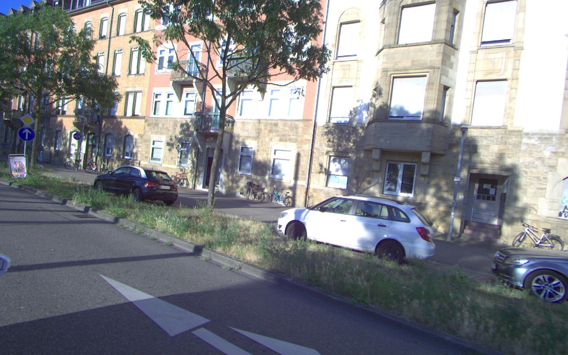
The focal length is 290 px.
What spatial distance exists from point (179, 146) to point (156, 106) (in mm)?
4444

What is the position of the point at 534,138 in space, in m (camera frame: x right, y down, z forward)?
(10.60, -1.92, 12.40)

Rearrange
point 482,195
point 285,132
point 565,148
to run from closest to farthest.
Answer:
point 565,148 → point 482,195 → point 285,132

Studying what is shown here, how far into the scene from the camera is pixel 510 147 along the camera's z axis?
503 inches

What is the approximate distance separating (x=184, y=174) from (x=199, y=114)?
445cm

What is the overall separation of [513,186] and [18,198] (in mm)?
18848

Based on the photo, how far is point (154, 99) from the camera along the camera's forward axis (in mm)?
23661

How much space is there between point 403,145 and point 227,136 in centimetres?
1116

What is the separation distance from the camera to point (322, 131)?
16.9 m

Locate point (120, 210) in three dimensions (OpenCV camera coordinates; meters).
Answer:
(-4.71, 0.70, 8.32)

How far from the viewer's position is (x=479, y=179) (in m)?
14.5

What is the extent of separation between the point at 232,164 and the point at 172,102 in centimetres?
791

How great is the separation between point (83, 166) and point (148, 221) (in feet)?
85.7

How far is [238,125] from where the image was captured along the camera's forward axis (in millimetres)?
19582

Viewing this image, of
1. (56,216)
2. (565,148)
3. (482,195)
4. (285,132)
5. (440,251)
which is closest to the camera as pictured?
(56,216)

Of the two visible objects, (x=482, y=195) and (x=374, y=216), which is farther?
(x=482, y=195)

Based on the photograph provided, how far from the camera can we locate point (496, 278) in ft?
23.8

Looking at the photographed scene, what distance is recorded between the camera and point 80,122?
2680cm

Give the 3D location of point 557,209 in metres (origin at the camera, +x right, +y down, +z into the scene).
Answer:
(11.20, 0.96, 12.00)

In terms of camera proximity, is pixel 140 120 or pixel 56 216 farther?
pixel 140 120

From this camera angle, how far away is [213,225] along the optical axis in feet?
26.9

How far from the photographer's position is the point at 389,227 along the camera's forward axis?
6.85 metres
